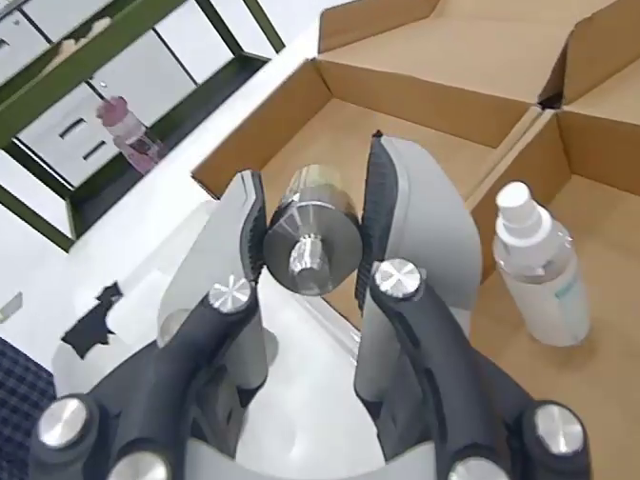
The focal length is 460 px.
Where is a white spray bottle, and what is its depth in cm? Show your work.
Position in the image: (541, 271)
Edge pixels: (504, 279), (575, 251)
Apparent size = √((575 - 504)² + (279 - 251)²) = 76 px
Actual size ≈ 3.8 cm
Depth = focal length × actual size / apparent size = 460 × 3.8 / 76 = 23.0 cm
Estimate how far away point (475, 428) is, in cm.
6.3
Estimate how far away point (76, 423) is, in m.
0.068
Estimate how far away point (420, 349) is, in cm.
7.7
